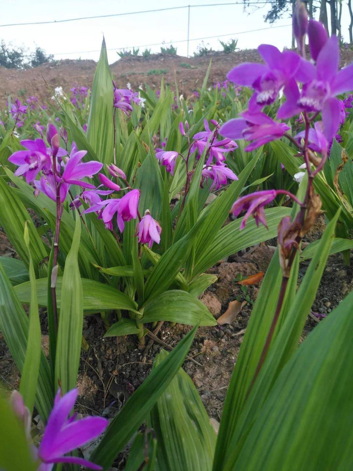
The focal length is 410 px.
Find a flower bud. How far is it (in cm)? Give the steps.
Position in the image: (316, 37)
Opposite edges: (315, 60), (316, 21)
Apparent size = √((316 − 315)² + (60 − 21)²) = 39 px
Physical size ≈ 2.2 cm
Distance = focal length × physical size ÷ apparent size = 410 × 2.2 ÷ 39 = 23.1 cm
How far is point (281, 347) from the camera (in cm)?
25.3
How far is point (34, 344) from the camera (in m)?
0.277
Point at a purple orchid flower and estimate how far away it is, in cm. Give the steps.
Position in the image: (266, 73)
Opposite edges: (239, 84), (299, 57)
Apparent size = √((299 − 239)² + (84 − 57)²) = 66 px
Physical size ≈ 3.7 cm
Distance = focal length × physical size ÷ apparent size = 410 × 3.7 ÷ 66 = 23.0 cm
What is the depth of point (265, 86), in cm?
22.8
